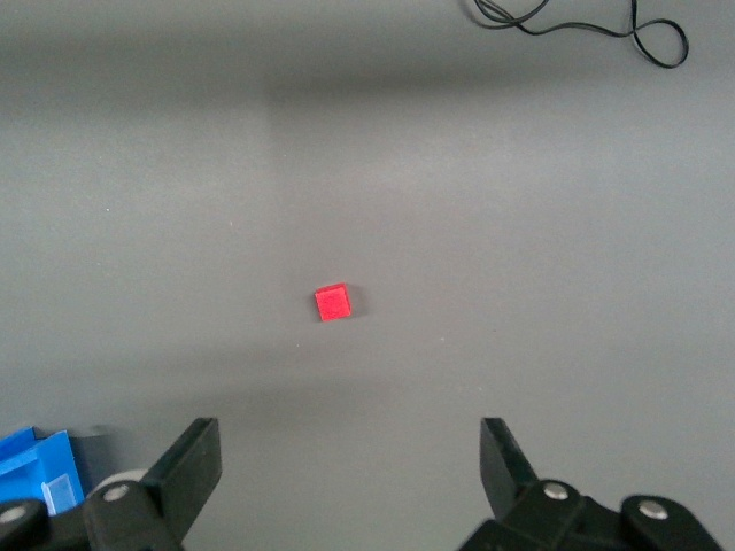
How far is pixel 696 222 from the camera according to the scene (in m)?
0.576

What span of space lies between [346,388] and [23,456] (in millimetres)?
383

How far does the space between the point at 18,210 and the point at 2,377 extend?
221 millimetres

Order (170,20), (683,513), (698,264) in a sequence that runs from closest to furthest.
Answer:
(683,513), (170,20), (698,264)

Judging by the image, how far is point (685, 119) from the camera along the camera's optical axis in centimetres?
55.8

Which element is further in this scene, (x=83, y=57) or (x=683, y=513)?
(x=83, y=57)

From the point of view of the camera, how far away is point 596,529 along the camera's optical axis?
97 mm

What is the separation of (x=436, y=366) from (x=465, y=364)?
1.52 inches

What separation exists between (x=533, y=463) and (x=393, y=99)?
52.4 centimetres

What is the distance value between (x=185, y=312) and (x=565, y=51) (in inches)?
22.88

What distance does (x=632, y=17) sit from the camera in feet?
1.770

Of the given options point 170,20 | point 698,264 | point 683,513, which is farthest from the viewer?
point 698,264

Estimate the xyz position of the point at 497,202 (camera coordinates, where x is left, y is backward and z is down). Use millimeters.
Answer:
(-162, -566, -95)

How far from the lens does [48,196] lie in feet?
1.804

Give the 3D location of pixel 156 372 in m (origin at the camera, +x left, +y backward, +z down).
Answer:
(0.282, -0.584, 0.126)

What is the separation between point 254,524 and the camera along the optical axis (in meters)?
0.618

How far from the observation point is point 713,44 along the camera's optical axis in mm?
547

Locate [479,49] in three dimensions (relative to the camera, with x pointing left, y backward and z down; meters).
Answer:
(-0.133, -0.540, -0.279)

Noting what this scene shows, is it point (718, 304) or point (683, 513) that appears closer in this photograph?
point (683, 513)

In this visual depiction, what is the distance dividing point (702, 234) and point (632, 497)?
61.9 cm

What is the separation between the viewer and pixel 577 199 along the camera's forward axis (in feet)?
1.864

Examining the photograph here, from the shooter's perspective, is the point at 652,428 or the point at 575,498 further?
the point at 652,428

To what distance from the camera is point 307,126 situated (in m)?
0.547
